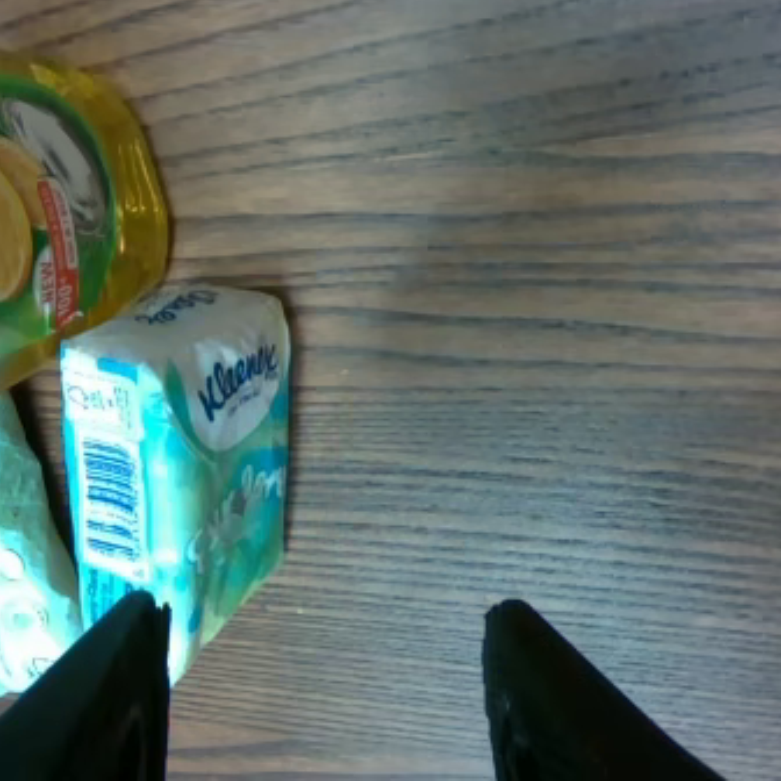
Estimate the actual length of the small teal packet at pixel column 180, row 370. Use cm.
Somewhere around 8.2cm.

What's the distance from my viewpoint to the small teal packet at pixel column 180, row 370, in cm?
13.6cm, roughly.

